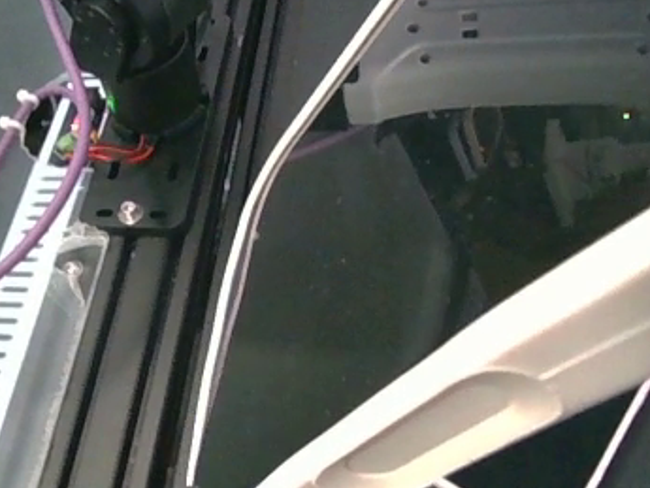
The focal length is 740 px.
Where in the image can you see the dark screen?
[462,213]

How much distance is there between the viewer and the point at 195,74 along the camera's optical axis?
0.465 m

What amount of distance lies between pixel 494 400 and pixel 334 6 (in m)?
0.541

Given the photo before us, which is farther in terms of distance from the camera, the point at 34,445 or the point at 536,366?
the point at 34,445

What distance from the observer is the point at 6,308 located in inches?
16.71

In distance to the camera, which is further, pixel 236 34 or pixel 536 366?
pixel 236 34

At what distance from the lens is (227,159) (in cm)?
48.3

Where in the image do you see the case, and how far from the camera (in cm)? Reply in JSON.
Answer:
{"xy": [539, 372], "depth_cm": 5.7}

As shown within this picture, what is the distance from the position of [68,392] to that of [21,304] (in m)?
0.071

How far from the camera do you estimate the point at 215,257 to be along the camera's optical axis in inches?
17.45

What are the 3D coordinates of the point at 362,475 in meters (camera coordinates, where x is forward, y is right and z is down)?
(0.071, 0.004, 0.022)

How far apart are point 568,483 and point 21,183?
0.375 metres

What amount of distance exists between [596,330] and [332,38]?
516 millimetres

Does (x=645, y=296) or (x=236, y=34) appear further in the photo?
(x=236, y=34)

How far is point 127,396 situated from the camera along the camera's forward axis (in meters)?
0.388

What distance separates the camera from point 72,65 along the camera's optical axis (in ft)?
1.366

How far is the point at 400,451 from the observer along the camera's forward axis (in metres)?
0.068

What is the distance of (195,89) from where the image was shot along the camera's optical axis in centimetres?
46.9

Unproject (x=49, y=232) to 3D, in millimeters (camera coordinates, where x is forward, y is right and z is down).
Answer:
(453, -174, -7)
